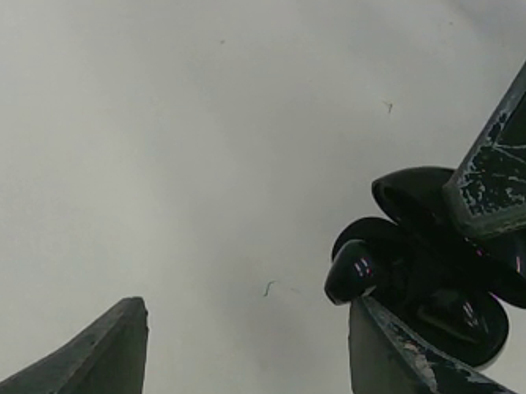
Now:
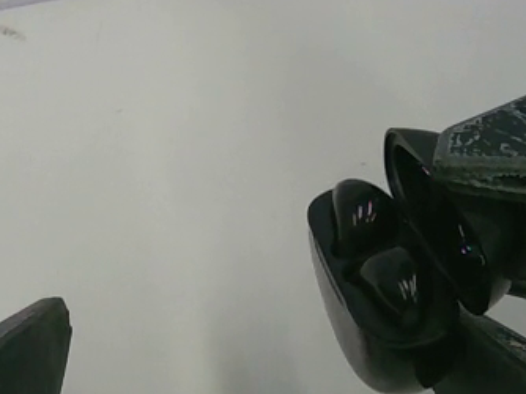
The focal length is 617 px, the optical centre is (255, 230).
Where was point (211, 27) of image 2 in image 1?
out of view
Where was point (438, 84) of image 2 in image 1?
out of view
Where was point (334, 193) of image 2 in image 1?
moved
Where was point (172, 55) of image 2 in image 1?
out of view
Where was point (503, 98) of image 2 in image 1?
out of view
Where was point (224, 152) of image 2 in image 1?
[89, 60]
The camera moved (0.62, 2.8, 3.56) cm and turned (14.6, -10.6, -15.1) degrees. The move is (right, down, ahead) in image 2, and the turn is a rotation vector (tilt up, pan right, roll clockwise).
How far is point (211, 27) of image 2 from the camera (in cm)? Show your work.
In image 1: out of view, so can't triangulate
Estimated depth ~ 44.2 cm
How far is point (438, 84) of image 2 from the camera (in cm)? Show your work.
In image 1: out of view, so can't triangulate
Estimated depth ~ 38.3 cm
